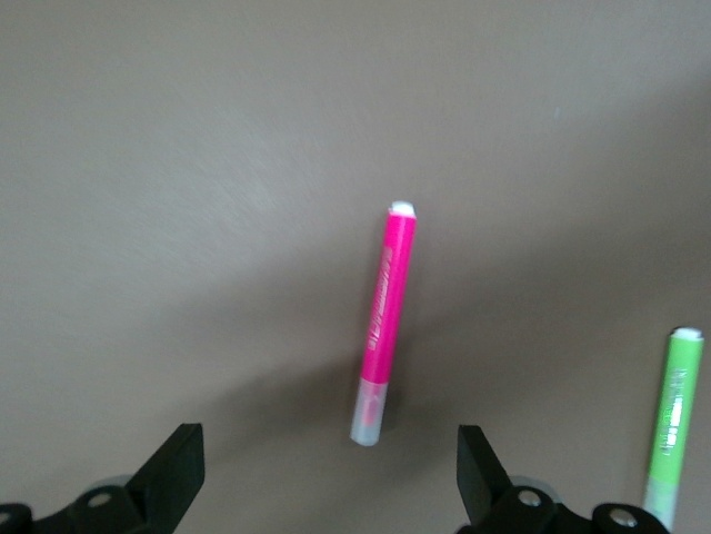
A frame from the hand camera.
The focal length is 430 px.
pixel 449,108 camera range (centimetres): 23.7
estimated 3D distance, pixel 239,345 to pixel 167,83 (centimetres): 13.9
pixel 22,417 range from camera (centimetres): 22.1
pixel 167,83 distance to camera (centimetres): 21.5
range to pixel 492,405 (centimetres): 25.7
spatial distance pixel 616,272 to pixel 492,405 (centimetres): 11.1
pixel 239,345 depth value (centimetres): 23.3
